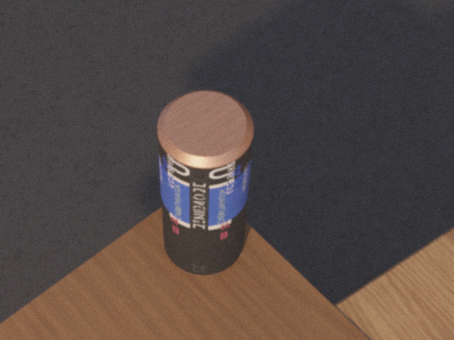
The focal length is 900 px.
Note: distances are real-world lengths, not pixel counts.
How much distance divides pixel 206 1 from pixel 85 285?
1211 millimetres

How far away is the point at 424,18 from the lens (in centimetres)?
171.5

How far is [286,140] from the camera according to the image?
1546 mm

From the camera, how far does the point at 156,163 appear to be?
1511 millimetres

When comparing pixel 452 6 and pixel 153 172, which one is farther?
pixel 452 6

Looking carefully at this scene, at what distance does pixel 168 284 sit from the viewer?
58.4 cm

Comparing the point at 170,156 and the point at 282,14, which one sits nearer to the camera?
the point at 170,156

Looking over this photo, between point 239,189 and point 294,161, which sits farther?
point 294,161

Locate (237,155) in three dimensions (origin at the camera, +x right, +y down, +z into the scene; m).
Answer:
(0.006, -0.008, 0.483)

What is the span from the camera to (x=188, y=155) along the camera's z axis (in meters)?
0.479

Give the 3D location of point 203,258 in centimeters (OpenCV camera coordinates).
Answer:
(-1.5, 5.6, 56.4)

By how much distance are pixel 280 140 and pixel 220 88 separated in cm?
15.2

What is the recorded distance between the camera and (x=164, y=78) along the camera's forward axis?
5.294ft

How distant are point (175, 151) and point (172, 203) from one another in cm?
5.2

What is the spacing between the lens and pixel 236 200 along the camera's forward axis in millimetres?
521

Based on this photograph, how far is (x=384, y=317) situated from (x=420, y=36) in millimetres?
1193

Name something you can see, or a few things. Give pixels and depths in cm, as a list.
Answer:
- can (204, 180): 48.9 cm

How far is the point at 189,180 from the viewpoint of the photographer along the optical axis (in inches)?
19.38
